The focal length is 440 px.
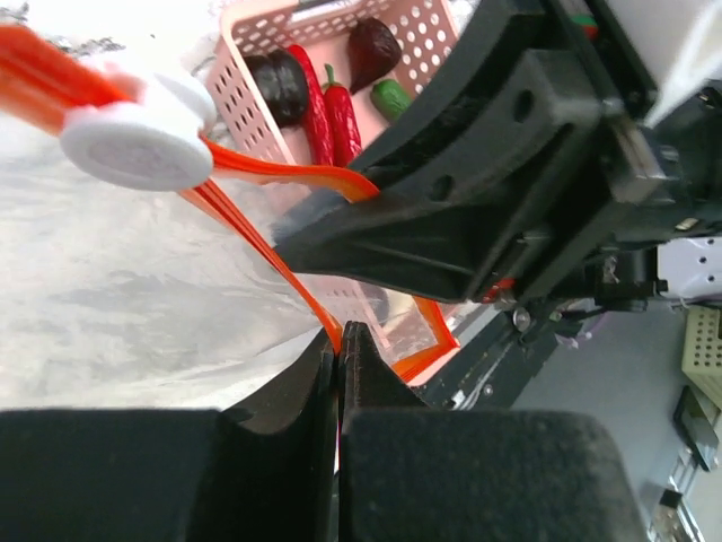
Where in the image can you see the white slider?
(135, 145)

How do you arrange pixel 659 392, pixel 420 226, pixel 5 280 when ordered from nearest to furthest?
pixel 420 226, pixel 5 280, pixel 659 392

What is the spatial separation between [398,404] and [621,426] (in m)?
0.72

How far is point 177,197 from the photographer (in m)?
0.33

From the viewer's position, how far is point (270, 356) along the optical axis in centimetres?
36.5

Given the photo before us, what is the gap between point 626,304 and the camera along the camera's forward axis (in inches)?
18.26

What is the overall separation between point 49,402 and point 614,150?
337mm

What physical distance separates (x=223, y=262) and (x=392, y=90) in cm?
22.0

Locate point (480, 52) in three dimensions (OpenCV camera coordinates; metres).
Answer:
(0.033, -0.064, 0.124)

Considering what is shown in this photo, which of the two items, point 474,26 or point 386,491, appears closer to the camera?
point 386,491

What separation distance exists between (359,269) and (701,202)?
11.8 cm

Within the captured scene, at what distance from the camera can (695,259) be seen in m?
0.41

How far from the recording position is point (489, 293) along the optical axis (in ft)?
0.55

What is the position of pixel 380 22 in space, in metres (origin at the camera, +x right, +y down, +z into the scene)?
(0.014, -0.223, 0.385)

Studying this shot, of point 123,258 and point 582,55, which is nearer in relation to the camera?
point 582,55

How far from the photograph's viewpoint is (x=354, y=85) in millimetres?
408

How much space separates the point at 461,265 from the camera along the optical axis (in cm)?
16.3

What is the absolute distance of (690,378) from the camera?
30.02 inches
